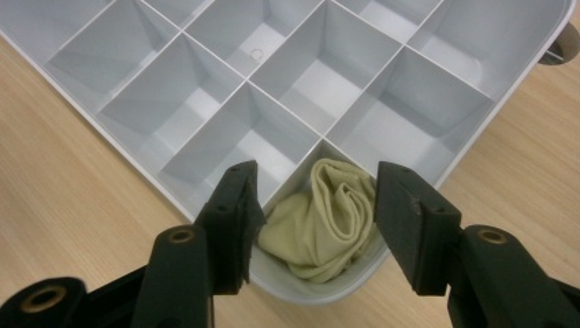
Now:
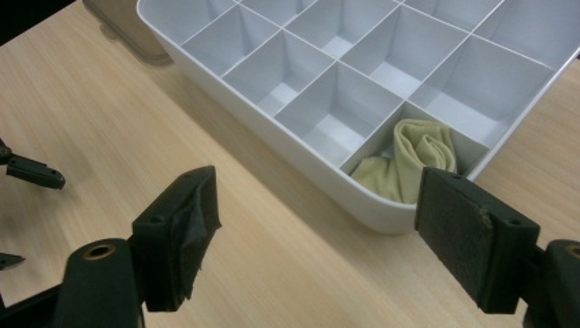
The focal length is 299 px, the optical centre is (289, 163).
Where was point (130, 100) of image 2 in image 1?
[18, 110]
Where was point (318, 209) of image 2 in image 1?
hidden
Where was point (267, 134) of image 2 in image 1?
[169, 174]
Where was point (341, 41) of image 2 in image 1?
[268, 31]
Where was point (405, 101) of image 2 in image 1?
[323, 139]
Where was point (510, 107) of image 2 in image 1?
[448, 125]
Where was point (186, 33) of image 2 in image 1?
[74, 23]
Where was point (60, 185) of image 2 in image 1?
out of view
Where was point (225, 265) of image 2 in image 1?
hidden
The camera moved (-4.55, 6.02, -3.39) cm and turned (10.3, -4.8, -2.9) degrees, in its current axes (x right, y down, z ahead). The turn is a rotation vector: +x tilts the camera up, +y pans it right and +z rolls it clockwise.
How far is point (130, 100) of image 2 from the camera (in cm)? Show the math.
Match in image 1: (18, 110)
Lens distortion: small
Corrected for the turn = (18, 110) rotated by (-10.3, 4.8, 2.9) degrees = (66, 154)
Disparity in x = 66 - 130 = -64 px
Pixels from centre = 66 - 289 = -223 px
Depth = (focal length * move right - pixels from centre * move ahead) / disparity = (299 * (-4.55) - (-223) * (-3.39)) / (-64) = (-1360.45 - 755.97) / (-64) = -2116.42 / (-64) = 33.1 cm
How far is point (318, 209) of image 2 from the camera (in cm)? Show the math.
Match in image 1: hidden, so can't triangulate
Estimated depth ≈ 23.6 cm
